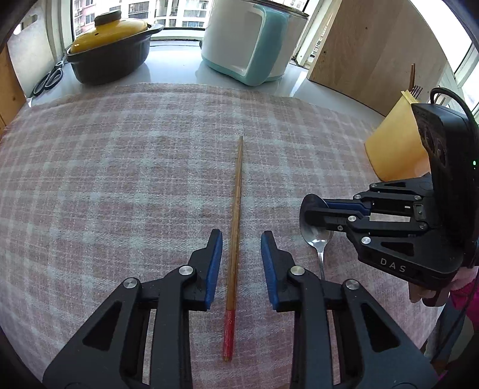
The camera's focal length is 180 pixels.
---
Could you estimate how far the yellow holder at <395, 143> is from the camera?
206 millimetres
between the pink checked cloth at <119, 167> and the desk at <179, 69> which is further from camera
the desk
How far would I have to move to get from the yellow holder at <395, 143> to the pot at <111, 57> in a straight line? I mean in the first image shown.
454 millimetres
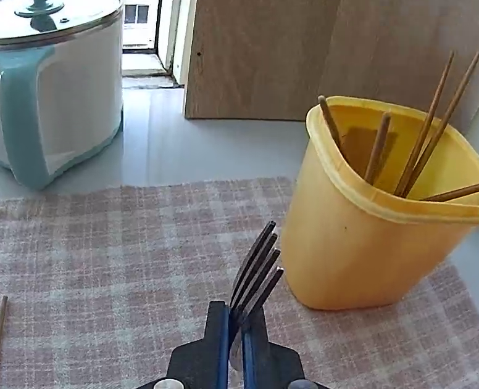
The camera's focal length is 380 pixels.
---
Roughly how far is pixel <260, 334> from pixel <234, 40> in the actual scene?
386 millimetres
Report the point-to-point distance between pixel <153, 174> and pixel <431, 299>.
310 millimetres
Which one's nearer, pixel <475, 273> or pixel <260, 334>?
pixel <260, 334>
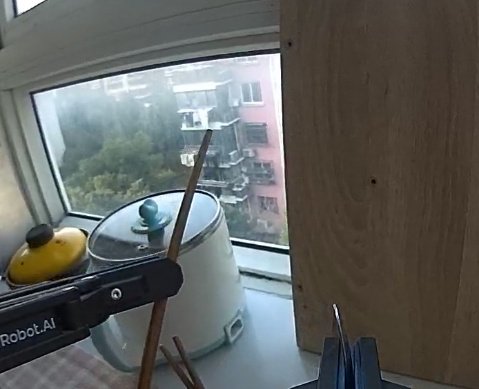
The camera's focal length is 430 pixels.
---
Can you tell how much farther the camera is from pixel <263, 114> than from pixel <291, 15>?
188 millimetres
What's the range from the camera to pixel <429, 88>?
304 millimetres
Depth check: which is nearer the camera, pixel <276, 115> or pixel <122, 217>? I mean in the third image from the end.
pixel <122, 217>
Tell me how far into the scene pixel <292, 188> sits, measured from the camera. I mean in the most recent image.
408 millimetres
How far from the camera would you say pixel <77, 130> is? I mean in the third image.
789 millimetres
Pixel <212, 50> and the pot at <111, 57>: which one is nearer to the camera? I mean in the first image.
the pot at <111, 57>
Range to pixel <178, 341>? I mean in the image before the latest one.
261 millimetres
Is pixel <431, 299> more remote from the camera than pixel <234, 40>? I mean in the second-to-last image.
no
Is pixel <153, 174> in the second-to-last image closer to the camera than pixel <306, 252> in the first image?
no
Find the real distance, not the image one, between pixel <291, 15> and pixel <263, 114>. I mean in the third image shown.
197 millimetres
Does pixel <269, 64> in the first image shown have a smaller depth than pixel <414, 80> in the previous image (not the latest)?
yes
